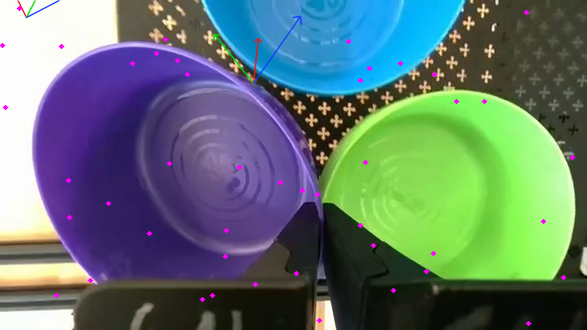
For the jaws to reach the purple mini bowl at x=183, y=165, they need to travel 6.2 cm to the left, 0.9 cm up and 3.4 cm forward.
